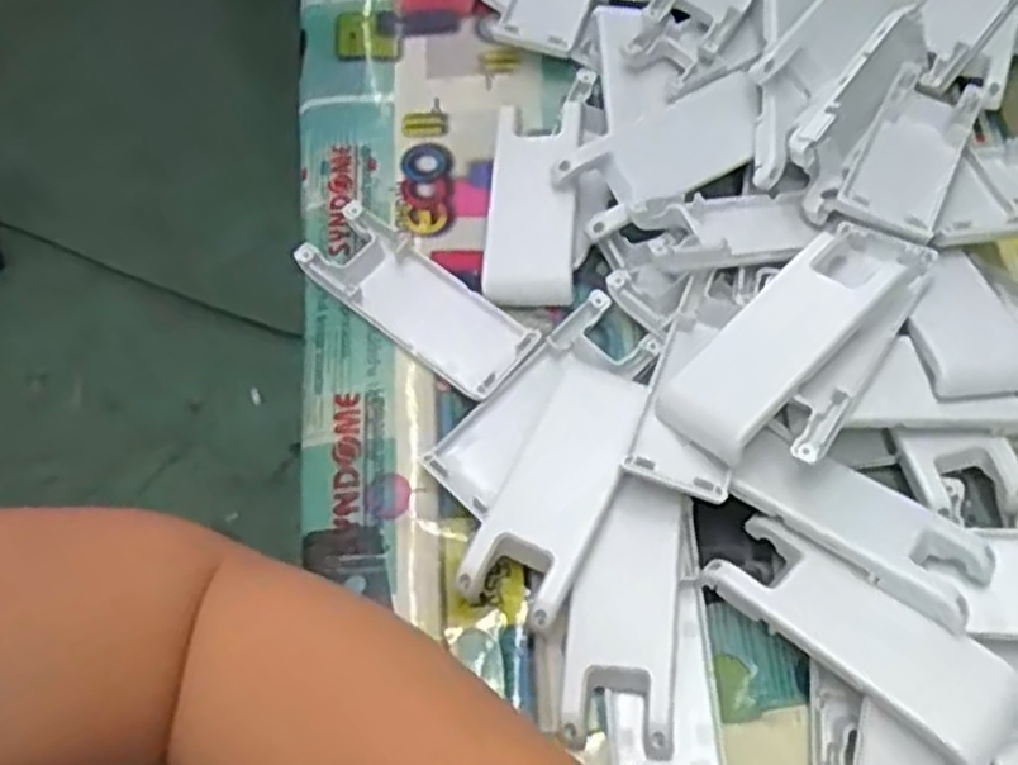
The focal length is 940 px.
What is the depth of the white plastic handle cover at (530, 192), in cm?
42.0
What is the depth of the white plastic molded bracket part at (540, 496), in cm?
35.4
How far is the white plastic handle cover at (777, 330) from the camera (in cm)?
34.6
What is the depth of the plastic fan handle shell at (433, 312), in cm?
40.0
